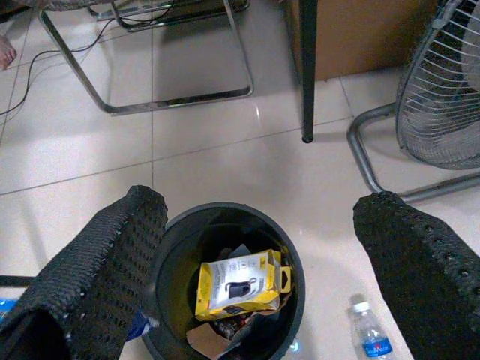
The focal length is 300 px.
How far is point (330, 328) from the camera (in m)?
0.597
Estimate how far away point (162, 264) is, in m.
0.523
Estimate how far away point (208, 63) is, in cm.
92.1
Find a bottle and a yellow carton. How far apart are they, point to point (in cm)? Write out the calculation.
Bottle: pixel (376, 344), depth ≈ 55.1 cm
Yellow carton: pixel (244, 284), depth ≈ 54.4 cm
Gap in the image plane ≈ 26.9 cm
Depth gap = 55.1 - 54.4 = 0.7 cm
Straight-line distance = sqrt(gap in the image plane^2 + depth gap^2) = sqrt(26.9^2 + 0.7^2) = 26.9 cm
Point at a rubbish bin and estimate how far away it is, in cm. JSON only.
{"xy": [211, 228], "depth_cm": 56.7}
